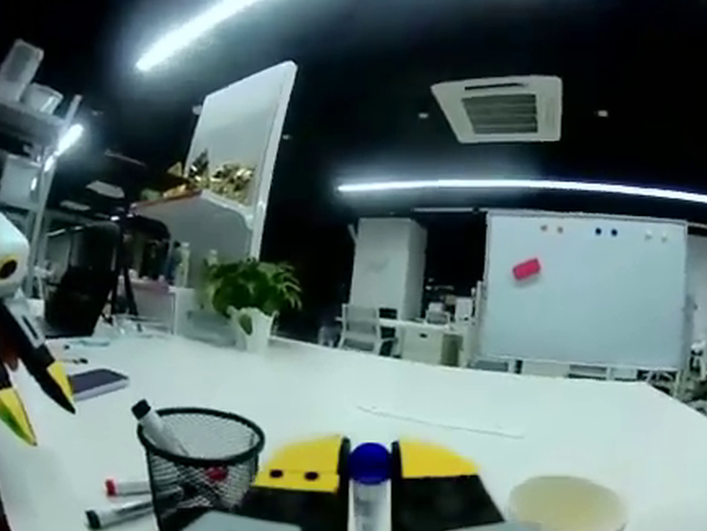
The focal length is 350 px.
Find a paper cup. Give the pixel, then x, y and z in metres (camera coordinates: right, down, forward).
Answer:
(568, 513), at (0.114, 0.135, 0.123)

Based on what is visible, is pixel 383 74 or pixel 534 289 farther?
pixel 383 74

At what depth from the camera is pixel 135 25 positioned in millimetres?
1849

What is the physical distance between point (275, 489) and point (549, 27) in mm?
2456

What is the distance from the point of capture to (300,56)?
2350 mm

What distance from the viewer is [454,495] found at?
6.7cm

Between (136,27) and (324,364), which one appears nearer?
(324,364)

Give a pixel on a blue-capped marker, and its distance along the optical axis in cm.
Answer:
[369, 494], 10.4 cm

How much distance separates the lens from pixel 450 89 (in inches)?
87.42

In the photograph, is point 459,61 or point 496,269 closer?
point 496,269

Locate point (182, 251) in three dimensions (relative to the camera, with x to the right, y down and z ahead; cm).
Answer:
(-69.5, -5.9, 127.7)

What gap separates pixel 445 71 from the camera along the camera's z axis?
7.415ft

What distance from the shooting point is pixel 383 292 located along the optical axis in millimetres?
6103

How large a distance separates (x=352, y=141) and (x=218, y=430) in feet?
12.164

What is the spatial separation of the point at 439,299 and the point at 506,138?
12.683ft

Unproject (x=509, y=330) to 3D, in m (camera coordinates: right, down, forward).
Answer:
(0.617, 0.256, 1.249)

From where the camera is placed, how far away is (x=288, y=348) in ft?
4.088

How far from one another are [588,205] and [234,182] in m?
4.839

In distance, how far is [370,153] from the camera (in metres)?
3.874
